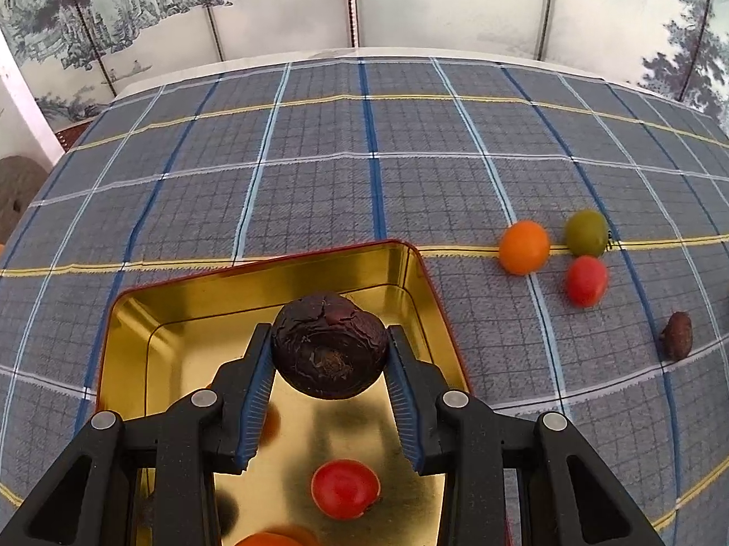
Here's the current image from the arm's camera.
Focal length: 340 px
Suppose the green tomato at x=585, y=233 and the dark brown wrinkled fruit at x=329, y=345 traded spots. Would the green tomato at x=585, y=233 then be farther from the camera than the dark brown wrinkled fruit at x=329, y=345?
no
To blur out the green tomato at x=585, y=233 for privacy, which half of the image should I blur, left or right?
right
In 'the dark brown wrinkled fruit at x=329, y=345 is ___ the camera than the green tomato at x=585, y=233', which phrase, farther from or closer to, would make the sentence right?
closer to
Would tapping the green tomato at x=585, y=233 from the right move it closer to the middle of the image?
yes
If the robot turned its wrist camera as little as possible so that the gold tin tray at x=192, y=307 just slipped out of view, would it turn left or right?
right
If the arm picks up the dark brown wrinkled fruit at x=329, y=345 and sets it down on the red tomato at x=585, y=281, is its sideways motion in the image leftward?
no
